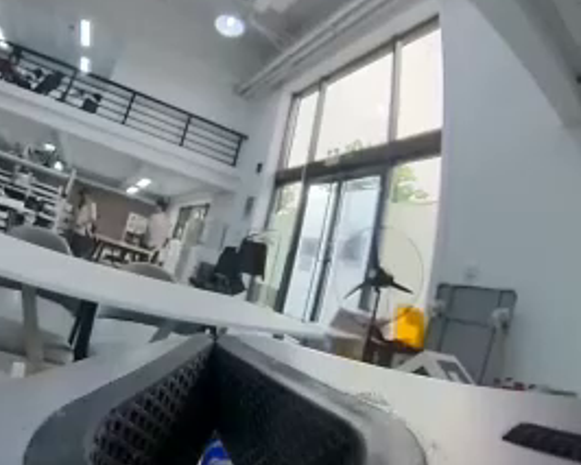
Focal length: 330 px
| estimated 3D distance, the spot at pixel (322, 210) to the spot at pixel (330, 110) | 176 cm |
| the spot at pixel (389, 306) camera distance | 352 cm |
| the spot at pixel (411, 221) observed depth | 370 cm |
| 3D dist the spot at pixel (234, 101) to the spot at pixel (293, 210) | 285 cm |
